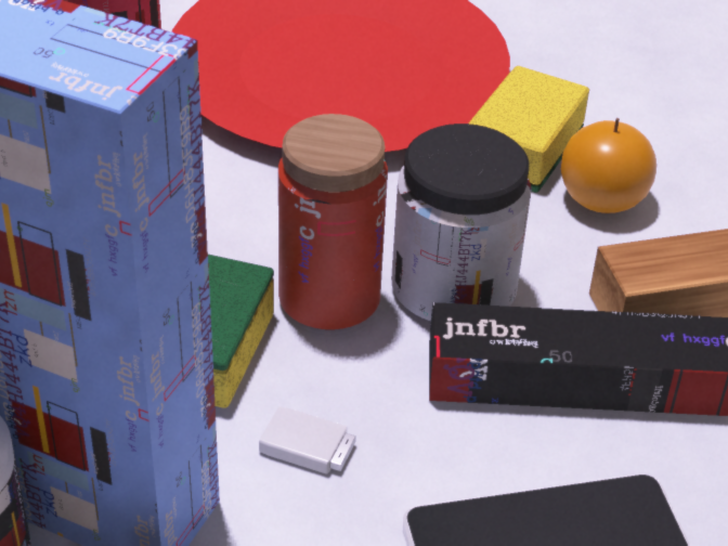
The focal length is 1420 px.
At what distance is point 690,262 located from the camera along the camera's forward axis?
2.853ft

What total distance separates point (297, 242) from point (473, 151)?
0.118 m

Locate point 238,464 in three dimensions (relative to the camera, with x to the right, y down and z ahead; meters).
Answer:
(-0.070, 0.106, 0.791)

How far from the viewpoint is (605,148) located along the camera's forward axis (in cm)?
93.1

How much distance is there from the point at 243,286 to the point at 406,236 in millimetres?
102

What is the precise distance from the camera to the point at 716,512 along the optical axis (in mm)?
778

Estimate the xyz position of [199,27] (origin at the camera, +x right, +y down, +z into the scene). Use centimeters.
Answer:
(-12.7, -19.0, 109.9)

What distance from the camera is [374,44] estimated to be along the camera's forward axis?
1.108 metres

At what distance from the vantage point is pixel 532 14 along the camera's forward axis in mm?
1158

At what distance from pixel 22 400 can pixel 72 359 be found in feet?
0.180

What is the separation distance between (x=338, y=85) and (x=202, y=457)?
0.418 metres

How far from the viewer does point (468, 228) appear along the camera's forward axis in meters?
0.820

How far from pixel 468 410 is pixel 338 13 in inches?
17.03

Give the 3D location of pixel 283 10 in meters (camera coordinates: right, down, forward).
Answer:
(-0.064, -0.210, 1.136)

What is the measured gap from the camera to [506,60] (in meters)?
1.074

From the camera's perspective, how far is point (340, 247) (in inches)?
32.38

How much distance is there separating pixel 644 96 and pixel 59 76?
621mm

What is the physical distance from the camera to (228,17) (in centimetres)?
111.6
